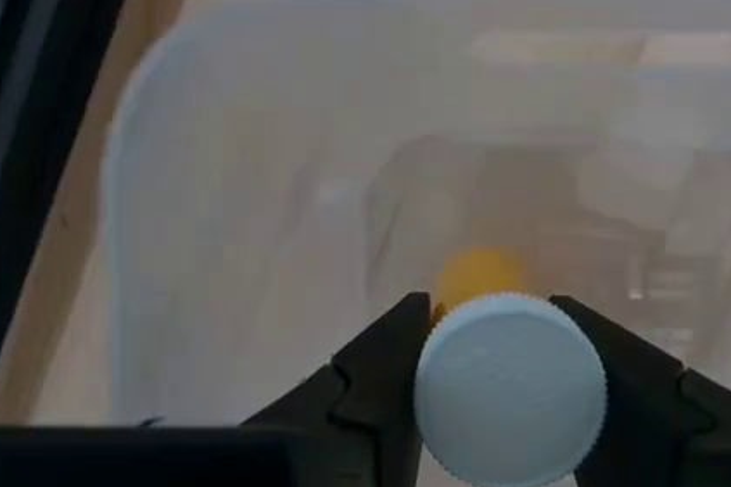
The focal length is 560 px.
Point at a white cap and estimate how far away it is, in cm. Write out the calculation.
Position in the image: (510, 377)
Edges: (415, 392), (605, 392)
Size in pixels = 605 - 415 = 190 px
Actual size ≈ 2.5 cm
Distance = focal length * actual size / size in pixels = 560 * 2.5 / 190 = 7.4 cm
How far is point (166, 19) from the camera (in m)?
0.15
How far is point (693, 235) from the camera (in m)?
0.14
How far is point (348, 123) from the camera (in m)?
0.14
